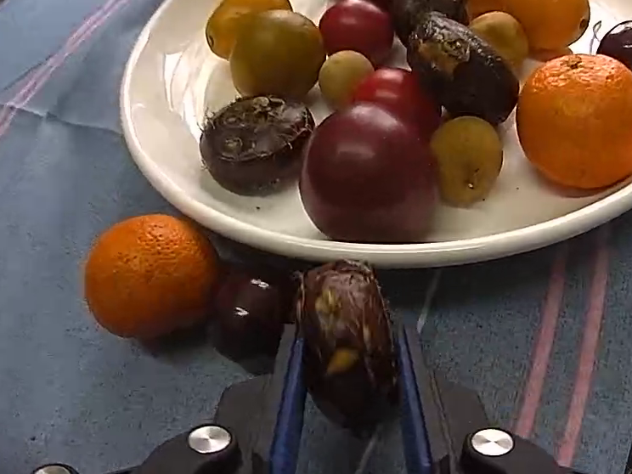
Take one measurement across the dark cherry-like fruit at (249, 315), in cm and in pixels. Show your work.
Actual span ≈ 2.8 cm
Edges: (230, 359), (269, 270)
Apparent span = √((269 − 230)² + (359 − 270)²) = 97 px
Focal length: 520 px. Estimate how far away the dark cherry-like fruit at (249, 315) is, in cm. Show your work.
Distance = focal length × actual span / apparent span = 520 × 2.8 / 97 = 15.0 cm
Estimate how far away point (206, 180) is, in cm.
18.6
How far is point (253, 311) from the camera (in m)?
0.14
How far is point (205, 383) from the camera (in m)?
0.15
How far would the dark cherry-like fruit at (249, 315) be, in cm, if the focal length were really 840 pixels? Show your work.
Distance = focal length × actual span / apparent span = 840 × 2.8 / 97 = 24.2 cm
